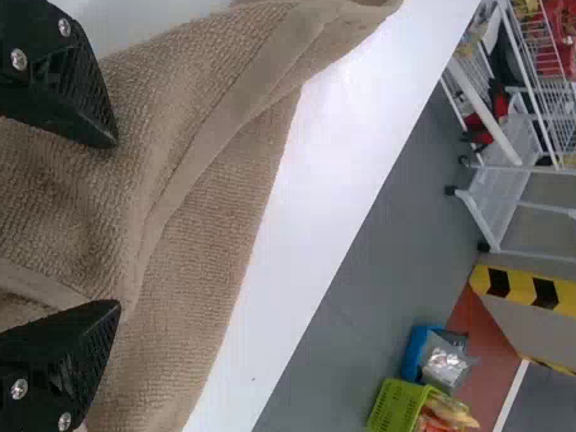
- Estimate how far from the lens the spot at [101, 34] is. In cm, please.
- 22 centimetres.
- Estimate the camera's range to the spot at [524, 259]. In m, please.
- 1.97 metres.
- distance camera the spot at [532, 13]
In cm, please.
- 128 centimetres.
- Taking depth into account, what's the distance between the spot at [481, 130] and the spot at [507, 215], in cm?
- 51 centimetres.
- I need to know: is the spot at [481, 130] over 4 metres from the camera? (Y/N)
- N.
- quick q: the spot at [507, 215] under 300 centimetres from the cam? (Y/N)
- Y.
